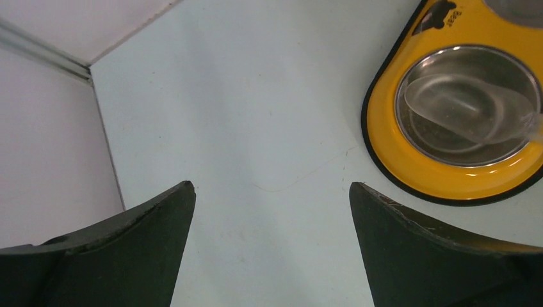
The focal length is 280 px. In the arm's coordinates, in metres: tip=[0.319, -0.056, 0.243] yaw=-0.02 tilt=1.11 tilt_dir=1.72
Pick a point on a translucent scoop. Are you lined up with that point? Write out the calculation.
Translucent scoop: pixel (476, 108)
Going straight down, the gripper lands at: (327, 200)
Error right in the image ≈ 0.175 m
Error up in the image ≈ 0.102 m
Image right, in the arm's axes = (cos(yaw), sin(yaw)) = (cos(-0.02), sin(-0.02)) = (1.000, -0.020)
Image up, in the arm's axes = (-sin(yaw), cos(yaw)) = (0.020, 1.000)
Move = error right × image right + error up × image up = 0.175 × (1.000, -0.020) + 0.102 × (0.020, 1.000) = (0.177, 0.098) m
Goal = tip + move = (0.319, -0.056) + (0.177, 0.098) = (0.496, 0.042) m
Length of the move = √(0.177² + 0.098²) = 0.202 m
Lined up (within 0.02 m)? 0.202 ≥ 0.02, so no
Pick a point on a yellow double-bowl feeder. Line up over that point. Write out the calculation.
Yellow double-bowl feeder: pixel (470, 38)
Going straight down, the gripper lands at: (327, 200)
Error right in the image ≈ 0.172 m
Error up in the image ≈ 0.176 m
Image right, in the arm's axes = (cos(yaw), sin(yaw)) = (cos(-0.02), sin(-0.02)) = (1.000, -0.020)
Image up, in the arm's axes = (-sin(yaw), cos(yaw)) = (0.020, 1.000)
Move = error right × image right + error up × image up = 0.172 × (1.000, -0.020) + 0.176 × (0.020, 1.000) = (0.176, 0.173) m
Goal = tip + move = (0.319, -0.056) + (0.176, 0.173) = (0.495, 0.117) m
Length of the move = √(0.176² + 0.173²) = 0.247 m
Lined up before moving (within 0.02 m)? 0.247 ≥ 0.02, so no
